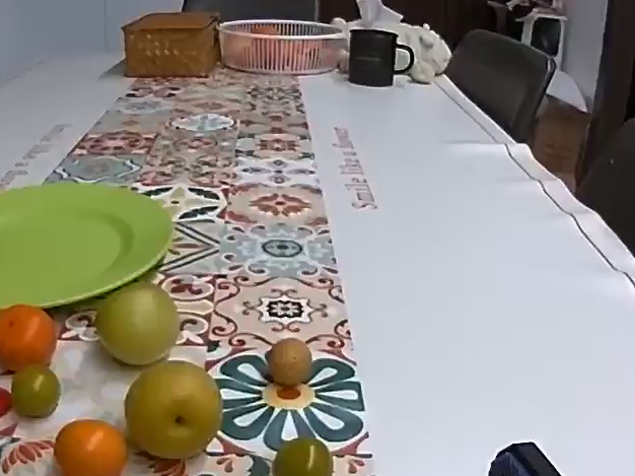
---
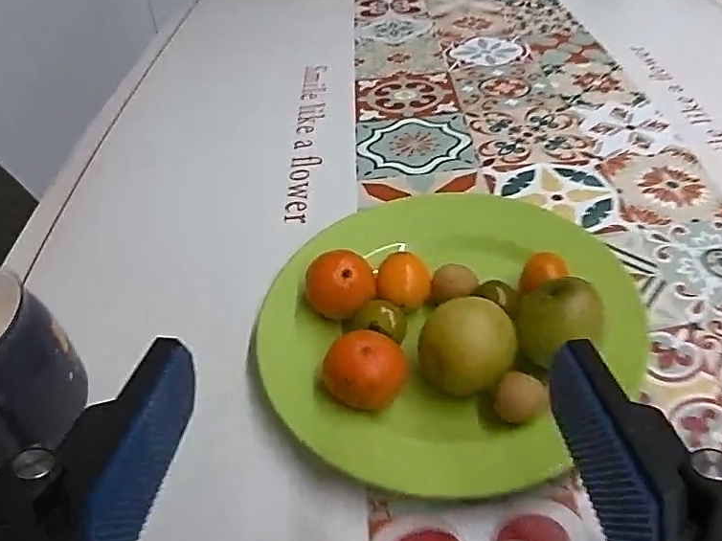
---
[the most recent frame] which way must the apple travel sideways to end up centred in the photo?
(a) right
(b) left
b

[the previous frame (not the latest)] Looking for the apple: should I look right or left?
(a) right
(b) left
b

